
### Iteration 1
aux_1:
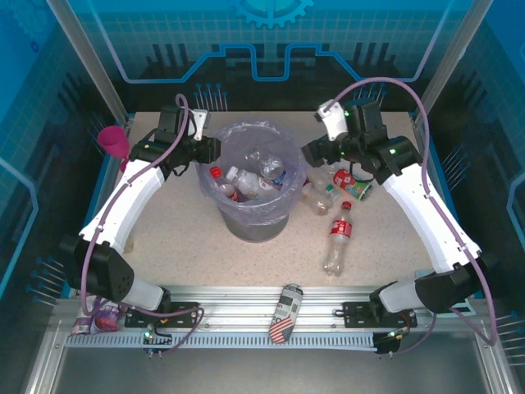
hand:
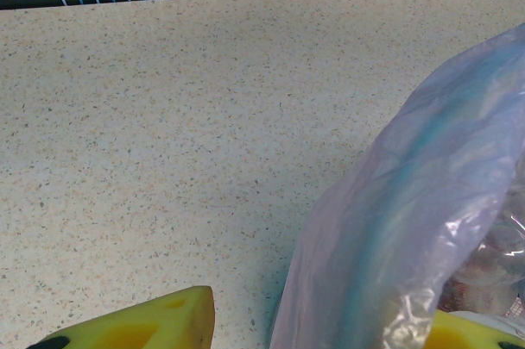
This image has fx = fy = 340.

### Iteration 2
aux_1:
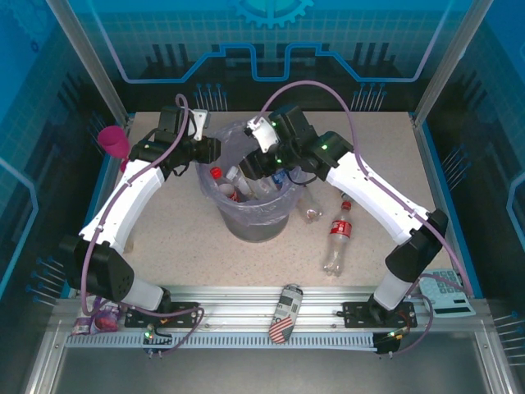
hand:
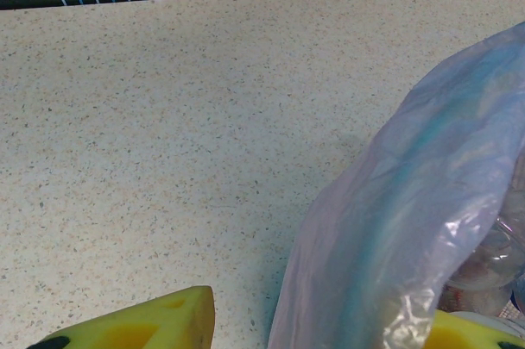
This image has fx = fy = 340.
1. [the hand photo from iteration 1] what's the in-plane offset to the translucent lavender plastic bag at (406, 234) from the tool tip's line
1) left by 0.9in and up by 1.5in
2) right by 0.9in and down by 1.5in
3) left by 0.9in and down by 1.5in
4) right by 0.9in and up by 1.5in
4
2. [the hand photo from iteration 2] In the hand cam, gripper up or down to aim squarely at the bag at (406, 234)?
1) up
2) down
1
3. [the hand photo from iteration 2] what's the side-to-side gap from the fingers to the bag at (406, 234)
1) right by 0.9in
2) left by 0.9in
1
